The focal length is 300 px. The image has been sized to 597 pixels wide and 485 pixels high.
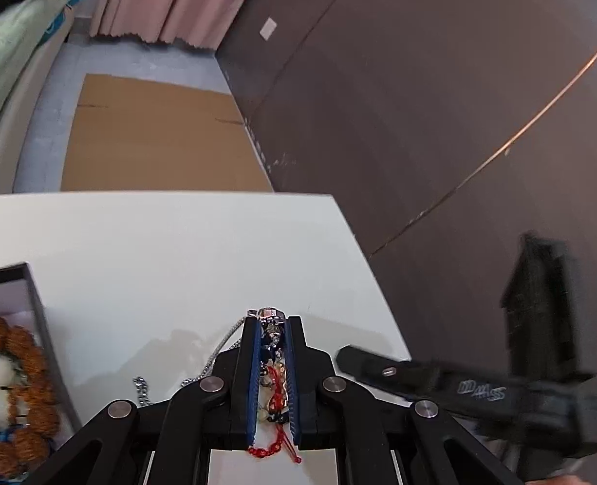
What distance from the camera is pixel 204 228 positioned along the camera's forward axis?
243mm

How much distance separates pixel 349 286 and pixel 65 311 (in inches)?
9.99

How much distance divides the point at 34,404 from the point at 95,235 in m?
0.130

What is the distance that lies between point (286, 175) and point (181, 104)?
0.523 meters

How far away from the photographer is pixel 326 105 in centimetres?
84.1

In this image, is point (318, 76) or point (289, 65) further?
point (289, 65)

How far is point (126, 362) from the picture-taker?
0.153 metres

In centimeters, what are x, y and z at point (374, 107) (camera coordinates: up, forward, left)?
(35.2, 71.6, -20.5)

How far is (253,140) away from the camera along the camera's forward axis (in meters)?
1.132

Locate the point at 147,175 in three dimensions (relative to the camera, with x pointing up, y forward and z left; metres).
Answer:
(0.199, 0.774, 0.432)

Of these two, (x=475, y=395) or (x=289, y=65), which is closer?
(x=475, y=395)

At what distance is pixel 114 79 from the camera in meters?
0.896

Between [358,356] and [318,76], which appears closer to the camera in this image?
[358,356]

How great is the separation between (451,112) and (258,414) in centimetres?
66.8

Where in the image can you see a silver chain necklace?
(219,348)

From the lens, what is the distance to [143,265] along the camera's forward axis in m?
0.194

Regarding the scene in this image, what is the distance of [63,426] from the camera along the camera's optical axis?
9.2cm

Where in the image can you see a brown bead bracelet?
(0, 397)

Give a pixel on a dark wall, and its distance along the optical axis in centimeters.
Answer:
(438, 81), 56.9 centimeters

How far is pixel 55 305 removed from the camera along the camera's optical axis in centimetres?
14.1
